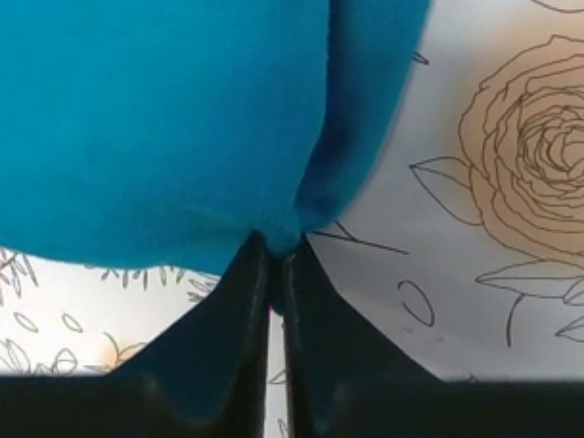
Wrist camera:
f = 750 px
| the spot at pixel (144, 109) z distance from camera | 14.0 cm |
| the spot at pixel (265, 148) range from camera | 13.5 cm |
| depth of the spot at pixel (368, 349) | 8.9 cm |
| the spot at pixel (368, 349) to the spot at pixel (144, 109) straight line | 7.2 cm |
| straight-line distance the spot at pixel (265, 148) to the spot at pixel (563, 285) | 5.8 cm |
